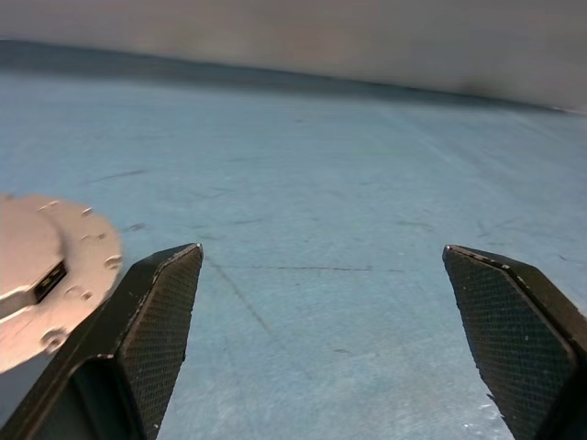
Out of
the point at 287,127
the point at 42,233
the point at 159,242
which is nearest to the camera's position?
the point at 42,233

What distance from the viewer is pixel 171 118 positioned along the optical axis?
1.156 feet

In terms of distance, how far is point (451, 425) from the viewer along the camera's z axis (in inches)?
5.84

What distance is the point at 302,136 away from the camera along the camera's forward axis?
0.378 meters

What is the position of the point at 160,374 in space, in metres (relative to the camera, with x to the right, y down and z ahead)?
(-0.028, 0.032, 0.075)

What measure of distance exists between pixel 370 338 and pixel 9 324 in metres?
0.146

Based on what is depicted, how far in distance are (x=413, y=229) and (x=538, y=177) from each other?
0.260m

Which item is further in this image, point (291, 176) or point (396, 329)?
point (291, 176)

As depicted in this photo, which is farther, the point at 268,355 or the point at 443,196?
the point at 443,196

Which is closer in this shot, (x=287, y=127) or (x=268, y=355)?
(x=268, y=355)

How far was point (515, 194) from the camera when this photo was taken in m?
0.368

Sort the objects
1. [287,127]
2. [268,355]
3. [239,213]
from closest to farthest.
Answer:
[268,355], [239,213], [287,127]

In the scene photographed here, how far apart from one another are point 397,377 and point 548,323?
0.111 metres

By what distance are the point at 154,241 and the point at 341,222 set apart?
12.7cm

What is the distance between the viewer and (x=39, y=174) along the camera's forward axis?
0.237 m

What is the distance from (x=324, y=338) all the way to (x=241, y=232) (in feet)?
0.288

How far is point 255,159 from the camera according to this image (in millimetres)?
315

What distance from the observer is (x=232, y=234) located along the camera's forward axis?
224mm

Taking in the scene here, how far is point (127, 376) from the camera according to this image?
61mm

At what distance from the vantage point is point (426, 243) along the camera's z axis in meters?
0.259

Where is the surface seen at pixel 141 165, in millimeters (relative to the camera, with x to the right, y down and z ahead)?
(-115, -44, 271)

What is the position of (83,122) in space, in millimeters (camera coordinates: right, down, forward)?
(-184, -89, 311)

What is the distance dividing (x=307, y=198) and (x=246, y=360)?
0.148 m
